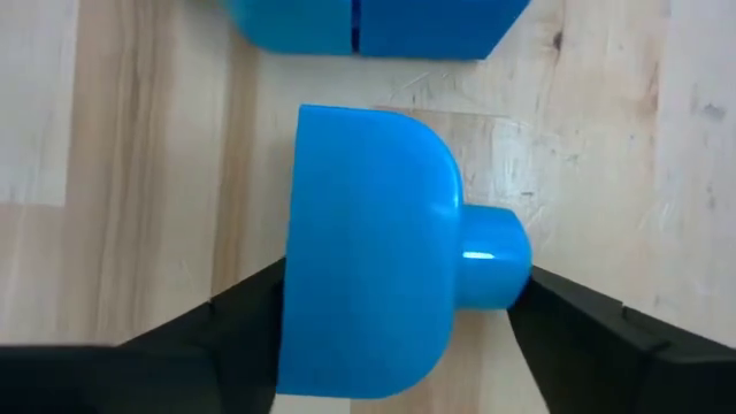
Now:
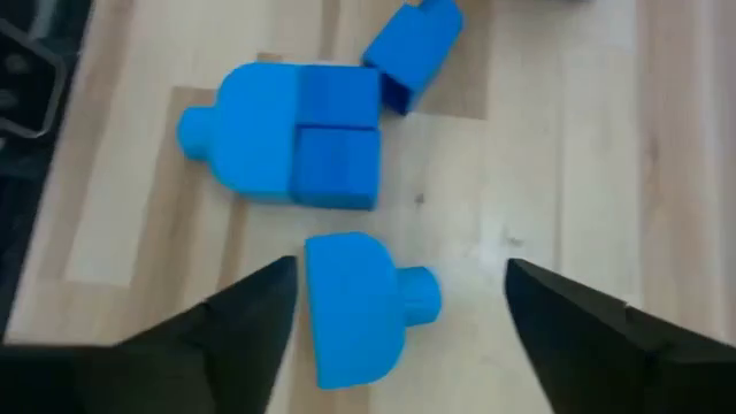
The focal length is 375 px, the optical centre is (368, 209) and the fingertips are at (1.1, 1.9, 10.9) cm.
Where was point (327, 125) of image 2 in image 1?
out of view
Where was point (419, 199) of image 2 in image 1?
[557, 40]
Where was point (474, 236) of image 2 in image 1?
[645, 104]
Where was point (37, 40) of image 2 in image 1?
out of view
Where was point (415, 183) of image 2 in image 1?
[554, 11]
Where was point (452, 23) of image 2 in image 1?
out of view
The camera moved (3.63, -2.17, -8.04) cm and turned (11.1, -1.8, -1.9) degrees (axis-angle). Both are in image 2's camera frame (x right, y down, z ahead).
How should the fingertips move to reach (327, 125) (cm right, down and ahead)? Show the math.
Match in image 1: out of view, so can't triangulate
Depth: about 17.3 cm
Right of the camera = (x - centre x) * depth / focal length = (327 - 368) * 17.3 / 375 = -1.9 cm
Down from the camera = (y - centre y) * depth / focal length = (125 - 209) * 17.3 / 375 = -3.9 cm
Offset = (right, down, depth) - fingertips = (-1.9, -3.9, 17.3) - (1.1, 1.9, 10.9) = (-3.0, -5.8, 6.4) cm
If I closed now, would that point be between the fingertips? no
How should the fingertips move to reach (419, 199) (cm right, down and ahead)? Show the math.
Match in image 1: (557, 40)
Lens distortion: small
Without the rotation = (557, 40) rotated by (-11.1, 1.8, 1.9) degrees = (564, 125)
Shift in x = 564 - 419 = 145 px
Pixels from centre = 564 - 368 = 196 px
Depth = (focal length * move right - pixels from centre * move ahead) / shift = (375 * 3.63 - 196 * (-8.04)) / 145 = (1361.25 - (-1575.84)) / 145 = 2937.09 / 145 = 20.3 cm
Right of the camera = (x - centre x) * depth / focal length = (419 - 368) * 20.3 / 375 = 2.8 cm
Down from the camera = (y - centre y) * depth / focal length = (199 - 209) * 20.3 / 375 = -0.5 cm
Offset = (right, down, depth) - fingertips = (2.8, -0.5, 20.3) - (1.1, 1.9, 10.9) = (1.7, -2.4, 9.4) cm
If I closed now, would that point be between the fingertips? no
